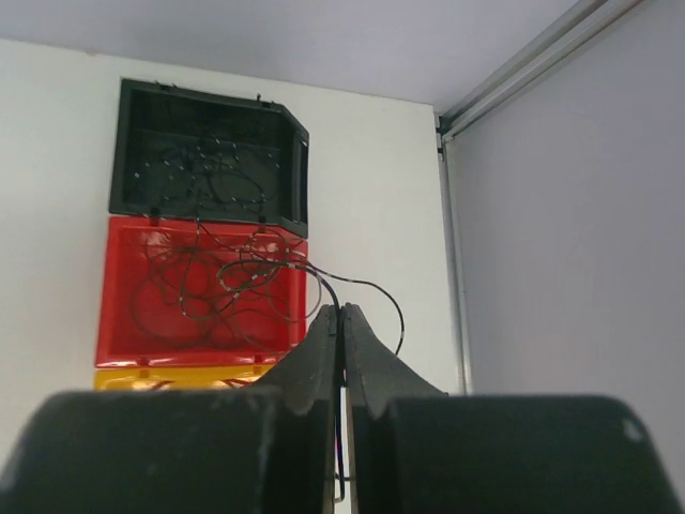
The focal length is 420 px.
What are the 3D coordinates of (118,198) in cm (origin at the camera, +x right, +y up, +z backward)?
(-18.3, 5.2, -33.6)

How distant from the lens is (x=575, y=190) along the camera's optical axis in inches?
16.55

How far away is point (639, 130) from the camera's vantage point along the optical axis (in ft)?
1.187

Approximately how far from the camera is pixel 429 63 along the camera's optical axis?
1.556 ft

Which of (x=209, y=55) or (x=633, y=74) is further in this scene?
(x=209, y=55)

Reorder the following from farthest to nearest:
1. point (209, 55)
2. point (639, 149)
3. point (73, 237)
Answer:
point (209, 55) → point (73, 237) → point (639, 149)

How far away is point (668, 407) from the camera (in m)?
0.340

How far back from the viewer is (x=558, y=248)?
17.26 inches

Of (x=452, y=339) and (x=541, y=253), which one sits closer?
(x=541, y=253)

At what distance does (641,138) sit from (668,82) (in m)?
0.045

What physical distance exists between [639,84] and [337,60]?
0.290m

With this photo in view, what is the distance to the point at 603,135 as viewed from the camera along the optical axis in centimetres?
39.3

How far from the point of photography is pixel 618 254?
1.245ft

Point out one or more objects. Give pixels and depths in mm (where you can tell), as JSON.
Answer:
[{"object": "metal frame post", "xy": [455, 269], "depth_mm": 564}, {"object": "thin black cable", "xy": [370, 284]}, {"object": "red bin", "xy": [130, 322], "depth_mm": 369}]

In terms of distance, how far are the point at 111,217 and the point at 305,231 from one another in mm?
173

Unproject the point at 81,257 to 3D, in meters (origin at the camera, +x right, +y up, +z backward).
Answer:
(-0.246, 0.005, -0.389)

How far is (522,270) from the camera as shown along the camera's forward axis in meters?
0.482

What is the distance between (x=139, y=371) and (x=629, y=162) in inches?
17.83
